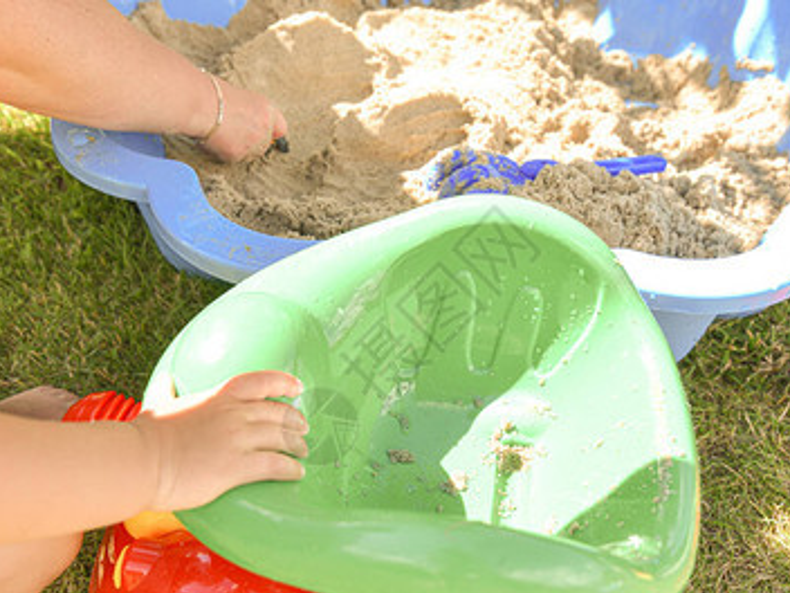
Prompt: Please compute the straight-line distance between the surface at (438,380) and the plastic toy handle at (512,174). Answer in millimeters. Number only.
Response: 234

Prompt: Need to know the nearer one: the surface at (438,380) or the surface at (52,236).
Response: surface at (438,380)

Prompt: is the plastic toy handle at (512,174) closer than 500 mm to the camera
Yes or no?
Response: no

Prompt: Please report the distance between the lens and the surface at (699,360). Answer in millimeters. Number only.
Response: 1084

